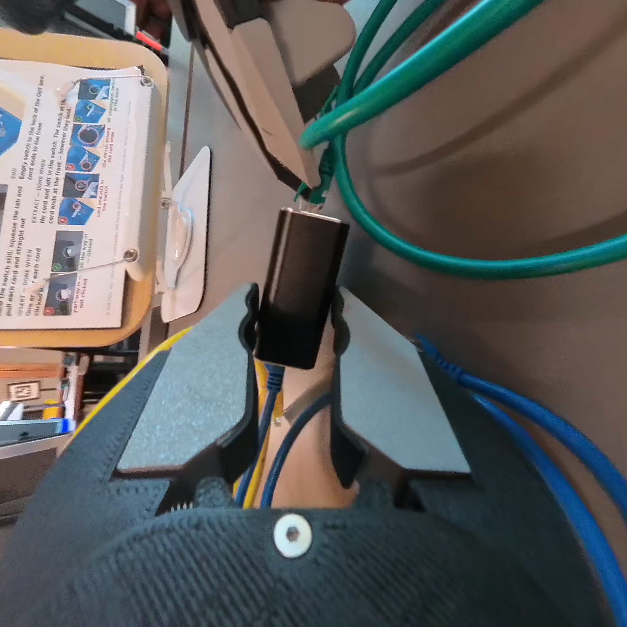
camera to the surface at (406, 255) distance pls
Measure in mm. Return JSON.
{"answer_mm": 123}
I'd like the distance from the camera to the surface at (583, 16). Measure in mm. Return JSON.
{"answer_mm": 123}
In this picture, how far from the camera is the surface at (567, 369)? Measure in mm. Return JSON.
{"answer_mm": 115}
